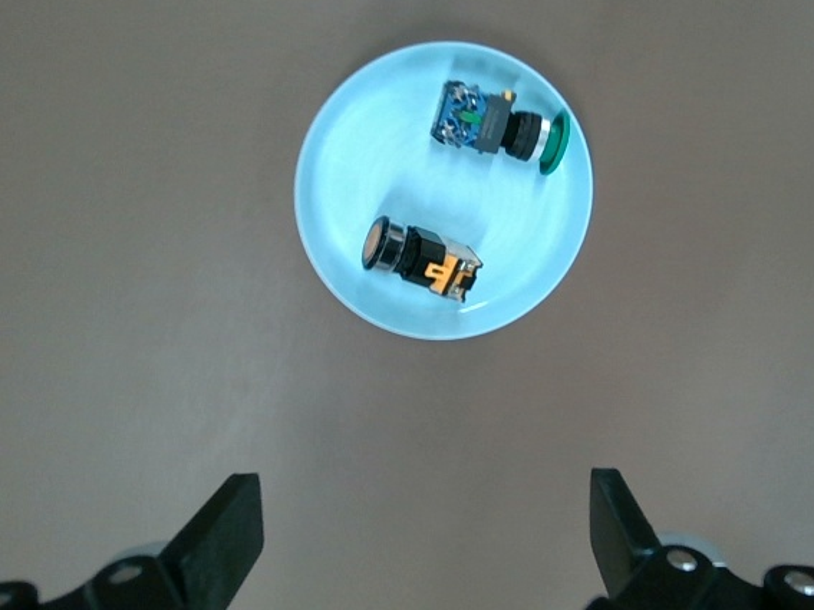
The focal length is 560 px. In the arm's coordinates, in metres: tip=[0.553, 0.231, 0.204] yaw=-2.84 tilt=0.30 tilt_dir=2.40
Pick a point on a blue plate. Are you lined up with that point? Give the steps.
Blue plate: at (371, 161)
Going straight down, the gripper lands at: (399, 275)
Error right in the picture: about -0.012 m
Error up in the picture: about 0.065 m
Picture right, in the arm's axes = (cos(yaw), sin(yaw)) = (cos(-2.84), sin(-2.84)) = (-0.955, -0.297)
Picture up, in the arm's axes = (-sin(yaw), cos(yaw)) = (0.297, -0.955)
Move = error right * picture right + error up * picture up = -0.012 * (-0.955, -0.297) + 0.065 * (0.297, -0.955) = (0.031, -0.059) m
Target = tip + move = (0.553, 0.231) + (0.031, -0.059) = (0.584, 0.172) m
Length of the move = sqrt(0.031^2 + (-0.059)^2) = 0.067 m
Lined up (within 0.02 m)? 0.067 >= 0.02, so no
